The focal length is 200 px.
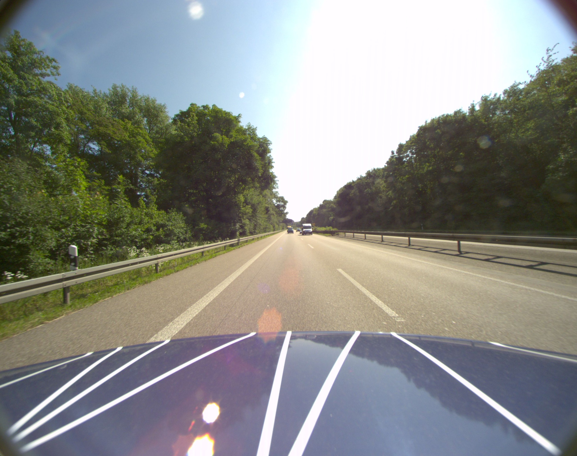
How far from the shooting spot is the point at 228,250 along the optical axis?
1619 centimetres

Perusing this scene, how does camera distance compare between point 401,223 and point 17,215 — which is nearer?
point 17,215

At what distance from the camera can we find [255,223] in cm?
3443

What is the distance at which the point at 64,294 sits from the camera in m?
4.30

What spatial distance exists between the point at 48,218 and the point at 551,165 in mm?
33557

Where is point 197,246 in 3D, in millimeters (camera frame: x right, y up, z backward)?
(-5841, -1052, -12885)

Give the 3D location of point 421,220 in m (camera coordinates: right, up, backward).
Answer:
(25.82, 1.82, -39.57)

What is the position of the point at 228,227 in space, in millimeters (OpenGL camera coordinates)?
(-6348, 261, -20985)

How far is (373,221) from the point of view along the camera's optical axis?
5811 cm

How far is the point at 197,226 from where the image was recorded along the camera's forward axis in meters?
14.3

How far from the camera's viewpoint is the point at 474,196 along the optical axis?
2603cm

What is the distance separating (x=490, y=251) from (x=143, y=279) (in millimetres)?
14580

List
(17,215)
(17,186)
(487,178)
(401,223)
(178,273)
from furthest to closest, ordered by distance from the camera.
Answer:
(401,223), (487,178), (178,273), (17,186), (17,215)

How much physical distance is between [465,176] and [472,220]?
691cm

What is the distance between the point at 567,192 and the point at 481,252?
16.4 metres

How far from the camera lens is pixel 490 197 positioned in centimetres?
2431

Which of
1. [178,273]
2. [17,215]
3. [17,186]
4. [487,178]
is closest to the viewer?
[17,215]

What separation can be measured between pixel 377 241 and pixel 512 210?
15736mm

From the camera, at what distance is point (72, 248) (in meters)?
6.25

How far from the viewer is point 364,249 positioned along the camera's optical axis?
45.0 feet

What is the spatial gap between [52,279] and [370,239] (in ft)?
69.5

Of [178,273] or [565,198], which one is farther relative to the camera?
[565,198]

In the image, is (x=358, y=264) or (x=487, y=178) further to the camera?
(x=487, y=178)
